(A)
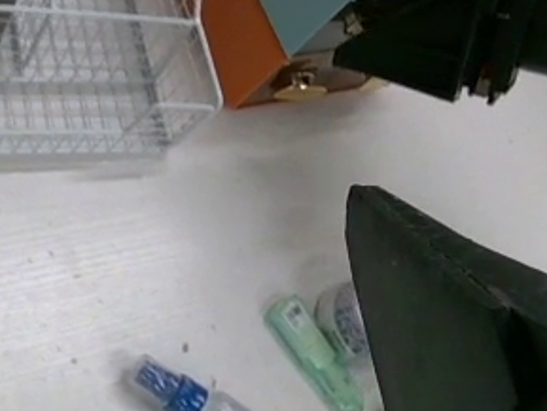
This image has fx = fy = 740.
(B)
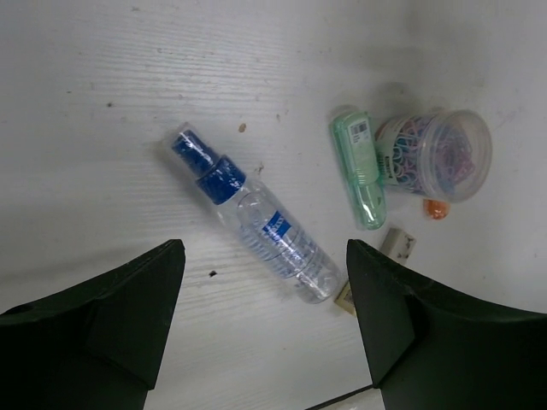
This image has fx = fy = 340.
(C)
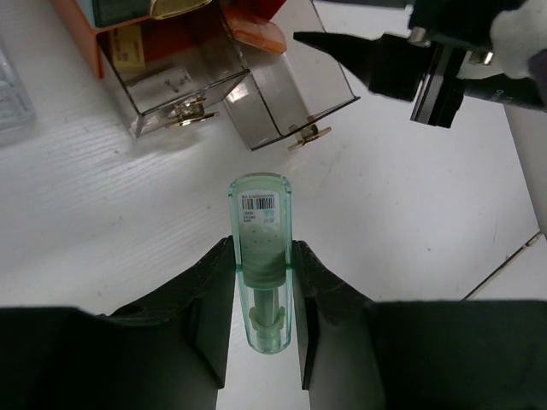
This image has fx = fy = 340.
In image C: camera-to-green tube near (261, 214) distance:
0.135 m
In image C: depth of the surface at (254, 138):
0.302 m
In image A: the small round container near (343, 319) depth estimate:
0.494 m
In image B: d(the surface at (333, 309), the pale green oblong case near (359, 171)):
0.104 m
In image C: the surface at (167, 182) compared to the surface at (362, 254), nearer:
the surface at (167, 182)
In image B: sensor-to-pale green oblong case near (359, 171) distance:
0.225 m
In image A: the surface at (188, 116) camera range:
0.521 m
